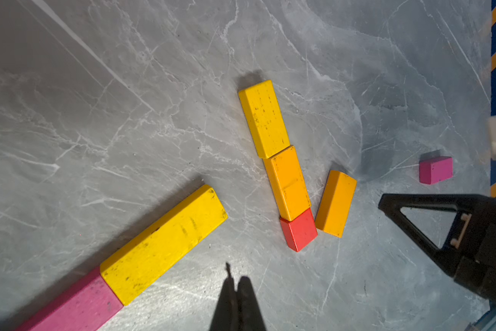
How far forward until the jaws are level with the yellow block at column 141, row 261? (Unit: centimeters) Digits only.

6.3

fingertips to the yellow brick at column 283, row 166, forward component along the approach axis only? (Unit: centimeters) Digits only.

13.8

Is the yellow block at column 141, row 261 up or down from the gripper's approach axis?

down

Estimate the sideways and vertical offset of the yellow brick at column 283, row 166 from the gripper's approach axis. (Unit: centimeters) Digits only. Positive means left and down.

(-4.0, 3.2)

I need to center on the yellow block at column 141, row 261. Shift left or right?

left

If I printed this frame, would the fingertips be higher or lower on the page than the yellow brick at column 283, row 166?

lower

